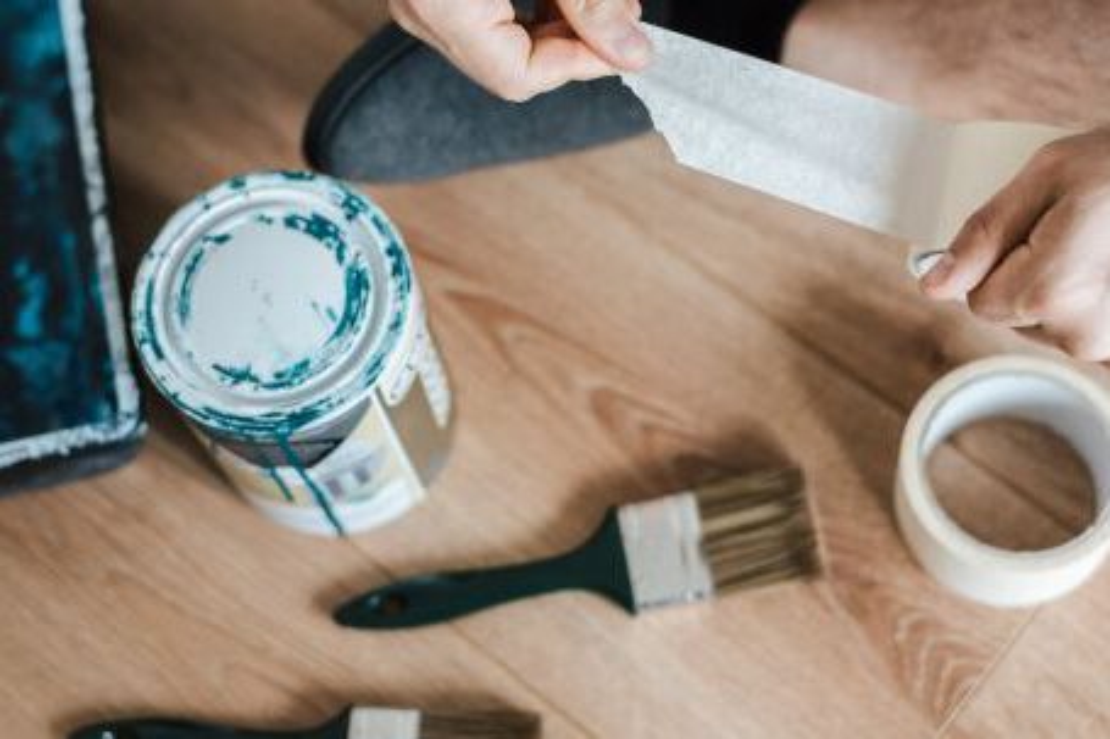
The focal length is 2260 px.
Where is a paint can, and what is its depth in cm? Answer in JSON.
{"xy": [296, 349], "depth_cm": 85.1}
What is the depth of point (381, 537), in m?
0.967
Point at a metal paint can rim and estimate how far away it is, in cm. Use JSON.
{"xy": [323, 359], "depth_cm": 84.9}
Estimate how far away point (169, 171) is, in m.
1.037
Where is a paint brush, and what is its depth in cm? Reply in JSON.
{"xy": [633, 557], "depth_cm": 93.5}
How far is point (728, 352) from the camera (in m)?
0.985
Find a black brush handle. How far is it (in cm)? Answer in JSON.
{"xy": [494, 586], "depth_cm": 93.8}
